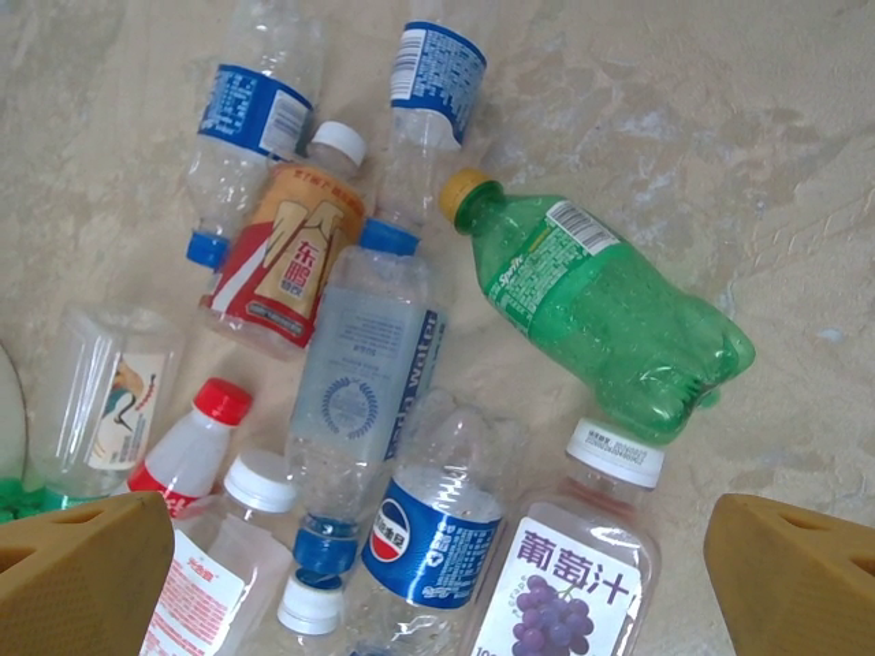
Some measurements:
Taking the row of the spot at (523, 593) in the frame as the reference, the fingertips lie above it.
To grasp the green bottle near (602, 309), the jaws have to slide right.
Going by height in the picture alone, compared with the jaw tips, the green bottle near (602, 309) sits higher.
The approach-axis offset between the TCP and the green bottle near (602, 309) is 5.0 inches.
